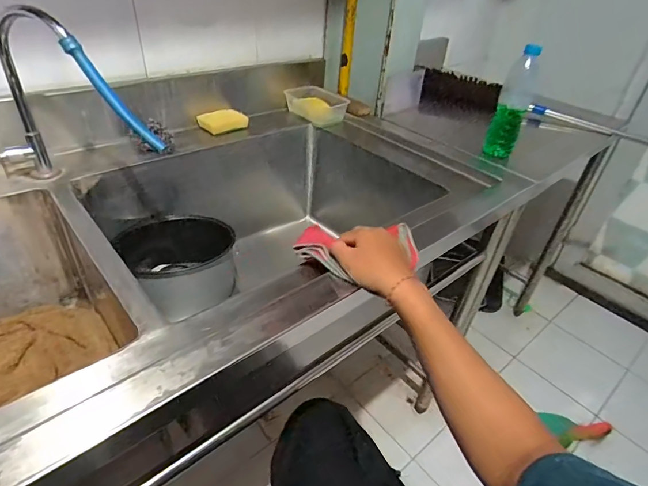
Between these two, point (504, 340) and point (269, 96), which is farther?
point (504, 340)

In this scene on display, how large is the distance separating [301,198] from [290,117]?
0.765 feet

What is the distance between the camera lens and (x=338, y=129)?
1.077m

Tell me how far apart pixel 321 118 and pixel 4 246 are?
76.5 cm

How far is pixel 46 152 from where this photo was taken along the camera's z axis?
0.800 m

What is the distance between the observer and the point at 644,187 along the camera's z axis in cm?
153.2

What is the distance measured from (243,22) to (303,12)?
0.598ft

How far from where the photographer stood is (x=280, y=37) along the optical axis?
3.619ft

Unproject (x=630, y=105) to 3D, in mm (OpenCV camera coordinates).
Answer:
(1099, -495, 1465)

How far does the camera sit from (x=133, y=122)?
0.649 metres

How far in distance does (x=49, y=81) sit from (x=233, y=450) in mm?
1071

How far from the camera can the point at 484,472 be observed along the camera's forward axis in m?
0.441

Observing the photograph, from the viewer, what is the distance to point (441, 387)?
476mm

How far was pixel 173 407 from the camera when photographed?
674 millimetres

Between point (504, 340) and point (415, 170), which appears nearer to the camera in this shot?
point (415, 170)

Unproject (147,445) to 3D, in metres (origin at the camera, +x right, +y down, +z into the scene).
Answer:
(-0.264, 0.304, 0.612)

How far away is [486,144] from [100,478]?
0.986 metres

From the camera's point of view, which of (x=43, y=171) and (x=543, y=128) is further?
(x=543, y=128)

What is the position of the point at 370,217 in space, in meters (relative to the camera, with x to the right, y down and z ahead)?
(0.132, -0.073, 1.168)

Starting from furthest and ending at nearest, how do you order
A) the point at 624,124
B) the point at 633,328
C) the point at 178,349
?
the point at 633,328
the point at 624,124
the point at 178,349

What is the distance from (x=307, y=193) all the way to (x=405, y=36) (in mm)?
495

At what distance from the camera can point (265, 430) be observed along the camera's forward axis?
128.1cm

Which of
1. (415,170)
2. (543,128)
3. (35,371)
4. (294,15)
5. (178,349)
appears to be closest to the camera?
(178,349)
